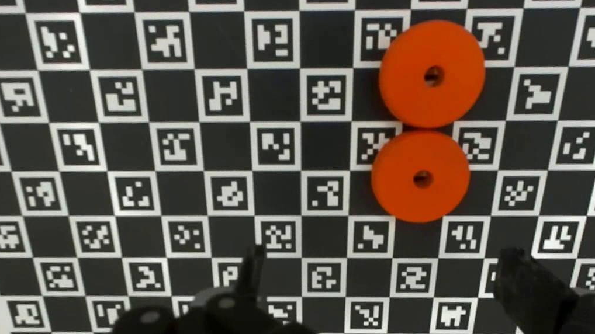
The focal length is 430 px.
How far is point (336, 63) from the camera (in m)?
0.161
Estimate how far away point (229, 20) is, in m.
0.157
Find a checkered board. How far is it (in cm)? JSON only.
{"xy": [161, 124], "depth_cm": 17.0}
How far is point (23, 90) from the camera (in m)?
0.167
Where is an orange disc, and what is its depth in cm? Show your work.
Position in the image: (431, 77)
Edges: (431, 20), (431, 127)
Size in the image = 127 − 20 = 107 px
Physical size ≈ 3.7 cm
Depth = focal length × physical size / size in the image = 430 × 3.7 / 107 = 14.9 cm
